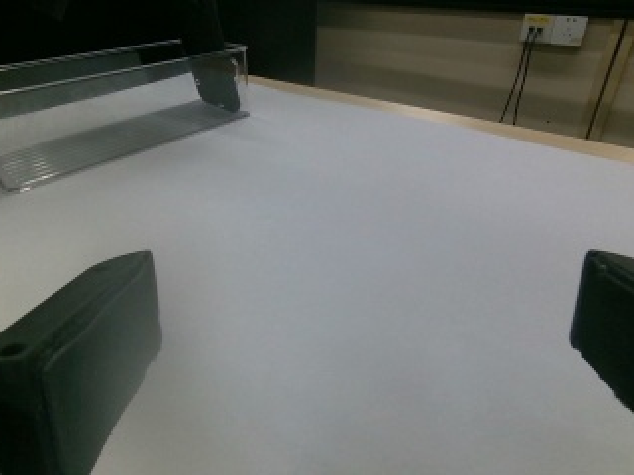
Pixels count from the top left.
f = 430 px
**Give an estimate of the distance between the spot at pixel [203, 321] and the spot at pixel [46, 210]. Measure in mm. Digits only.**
180

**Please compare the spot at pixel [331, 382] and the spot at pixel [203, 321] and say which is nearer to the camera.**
spot at pixel [331, 382]

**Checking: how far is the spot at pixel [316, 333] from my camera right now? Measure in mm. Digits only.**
205

